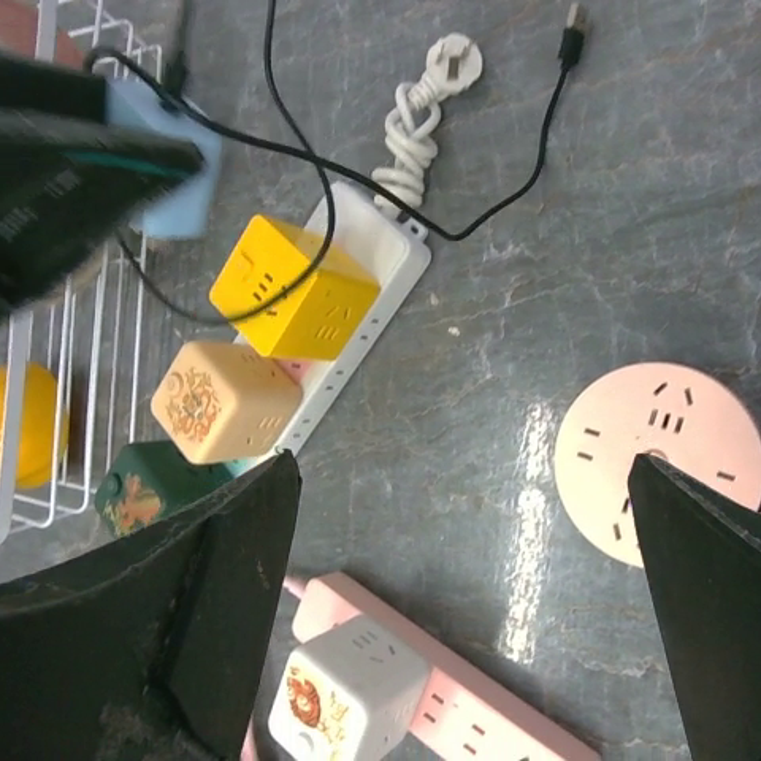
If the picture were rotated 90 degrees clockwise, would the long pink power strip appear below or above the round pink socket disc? above
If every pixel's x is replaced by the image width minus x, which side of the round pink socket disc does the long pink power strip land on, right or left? right
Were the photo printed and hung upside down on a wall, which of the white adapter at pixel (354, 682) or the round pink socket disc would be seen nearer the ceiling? the white adapter
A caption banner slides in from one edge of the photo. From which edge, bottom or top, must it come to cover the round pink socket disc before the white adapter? top
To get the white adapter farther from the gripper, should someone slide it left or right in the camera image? left
